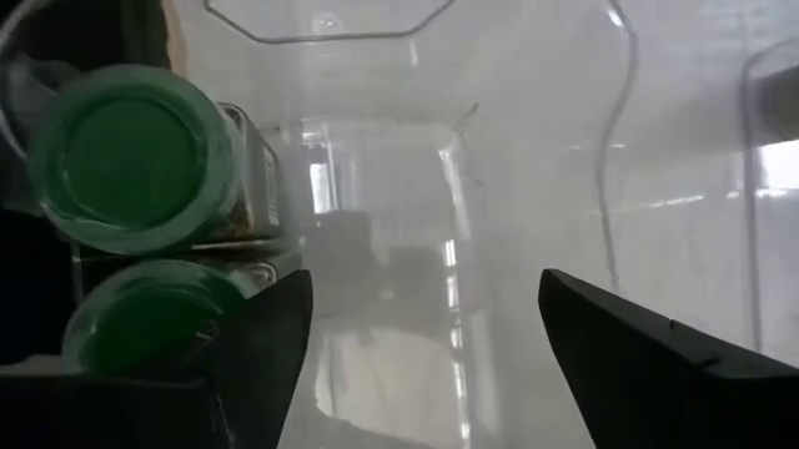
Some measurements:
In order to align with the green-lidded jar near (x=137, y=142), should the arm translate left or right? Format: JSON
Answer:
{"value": "left"}
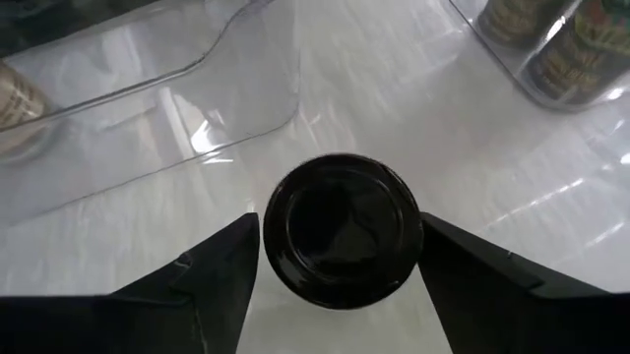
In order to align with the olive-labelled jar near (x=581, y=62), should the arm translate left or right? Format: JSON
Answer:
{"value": "right"}
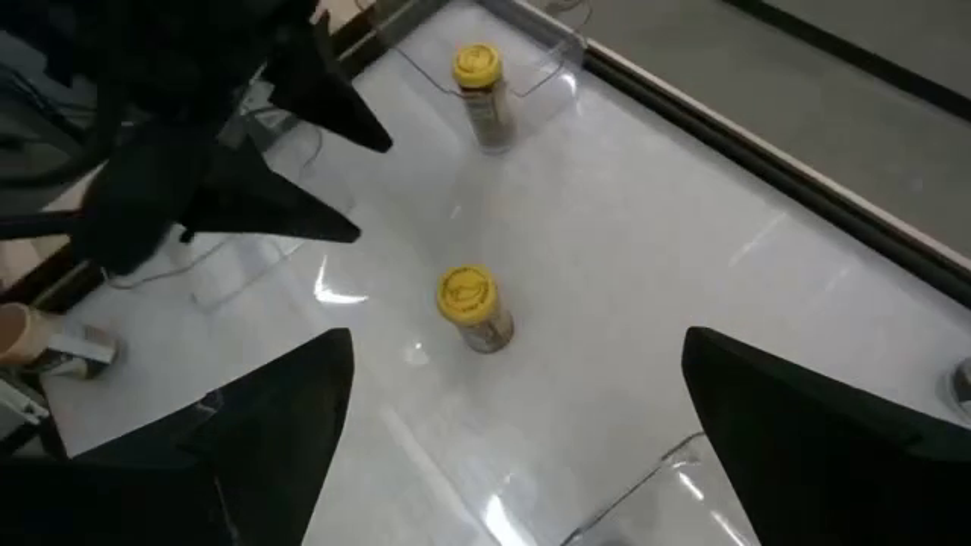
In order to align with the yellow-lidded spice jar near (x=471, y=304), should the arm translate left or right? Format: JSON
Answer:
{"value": "left"}
